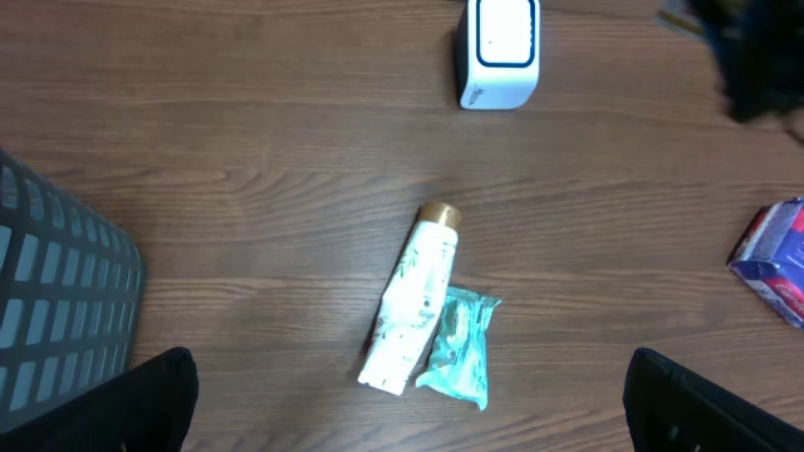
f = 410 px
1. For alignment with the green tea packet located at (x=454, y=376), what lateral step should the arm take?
Right by 52 mm.
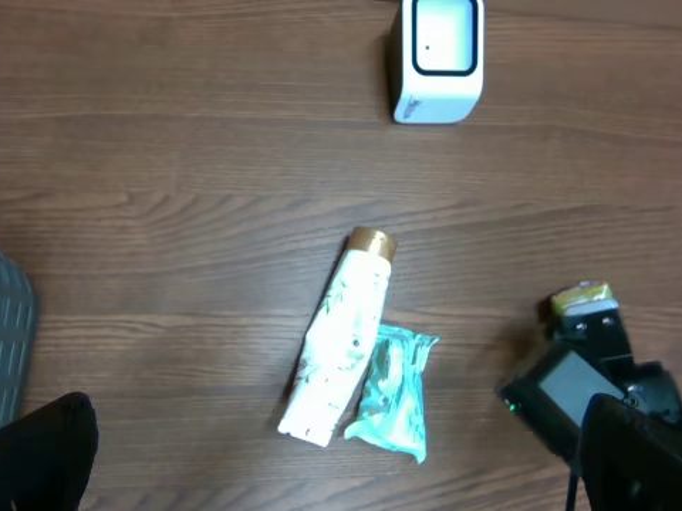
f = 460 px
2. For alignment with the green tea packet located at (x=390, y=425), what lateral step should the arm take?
Right by 54 mm.
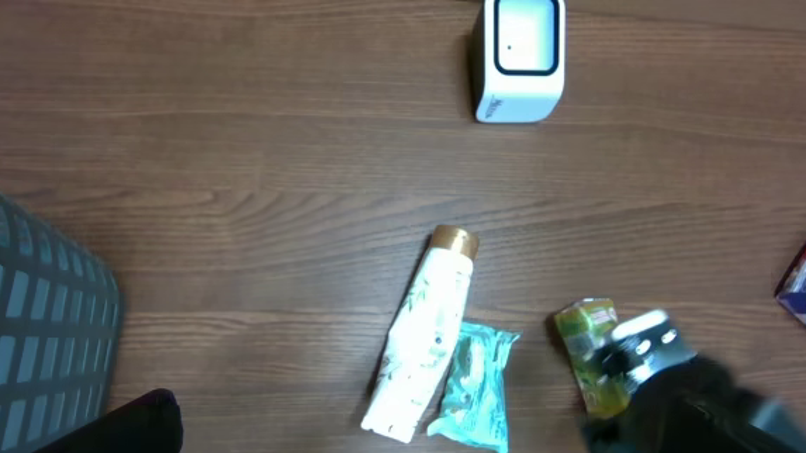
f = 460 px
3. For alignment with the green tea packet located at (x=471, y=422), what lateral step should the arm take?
Right by 54 mm.
